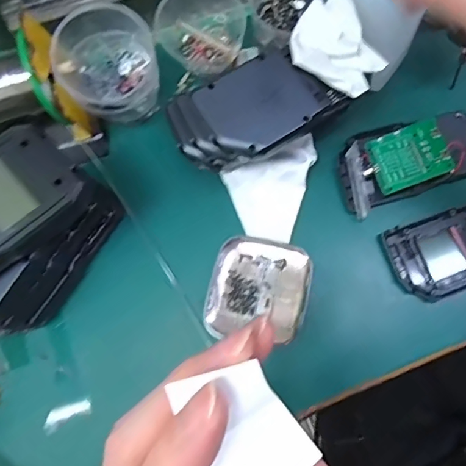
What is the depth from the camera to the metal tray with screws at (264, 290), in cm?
33.5
